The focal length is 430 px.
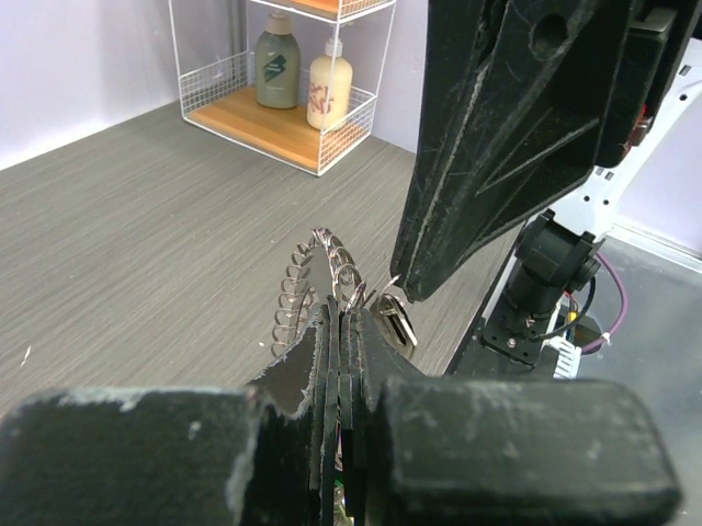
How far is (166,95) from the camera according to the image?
2.811ft

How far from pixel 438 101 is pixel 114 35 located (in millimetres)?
810

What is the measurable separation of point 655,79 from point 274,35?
0.77 meters

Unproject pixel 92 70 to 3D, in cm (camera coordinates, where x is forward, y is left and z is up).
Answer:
(71.1, 43.3, 32.6)

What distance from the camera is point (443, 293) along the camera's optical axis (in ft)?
1.91

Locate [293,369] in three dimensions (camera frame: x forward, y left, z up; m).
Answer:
(0.090, 0.012, -0.022)

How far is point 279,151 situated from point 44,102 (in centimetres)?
37.0

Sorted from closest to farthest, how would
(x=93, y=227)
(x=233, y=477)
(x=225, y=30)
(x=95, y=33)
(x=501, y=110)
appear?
(x=233, y=477), (x=501, y=110), (x=93, y=227), (x=95, y=33), (x=225, y=30)

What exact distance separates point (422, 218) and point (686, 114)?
703 mm

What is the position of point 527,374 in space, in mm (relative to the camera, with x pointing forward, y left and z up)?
(503, -205, -128)

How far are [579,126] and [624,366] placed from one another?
0.51 meters

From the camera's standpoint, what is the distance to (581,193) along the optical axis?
17.52 inches

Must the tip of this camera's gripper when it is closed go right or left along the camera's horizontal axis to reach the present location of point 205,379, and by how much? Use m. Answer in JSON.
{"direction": "left", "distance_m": 0.149}

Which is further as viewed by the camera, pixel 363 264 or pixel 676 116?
pixel 363 264

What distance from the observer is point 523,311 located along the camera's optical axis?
0.55 m

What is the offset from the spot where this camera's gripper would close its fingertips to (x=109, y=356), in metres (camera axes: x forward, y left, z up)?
(0.302, 0.253, -0.078)

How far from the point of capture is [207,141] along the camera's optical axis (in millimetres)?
766

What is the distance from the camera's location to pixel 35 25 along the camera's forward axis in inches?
24.27

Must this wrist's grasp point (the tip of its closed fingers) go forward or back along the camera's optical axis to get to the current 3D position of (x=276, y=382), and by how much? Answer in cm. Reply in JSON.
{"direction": "back", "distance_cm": 6.7}

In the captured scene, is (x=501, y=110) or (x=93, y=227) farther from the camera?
(x=93, y=227)

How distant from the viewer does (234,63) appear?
0.90 metres

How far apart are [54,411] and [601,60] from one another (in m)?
0.14

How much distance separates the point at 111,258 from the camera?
0.55 m

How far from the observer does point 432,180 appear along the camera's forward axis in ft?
0.41

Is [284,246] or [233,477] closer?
[233,477]

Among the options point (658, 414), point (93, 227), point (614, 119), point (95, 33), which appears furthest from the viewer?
point (95, 33)

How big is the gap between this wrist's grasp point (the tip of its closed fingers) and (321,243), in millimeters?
44
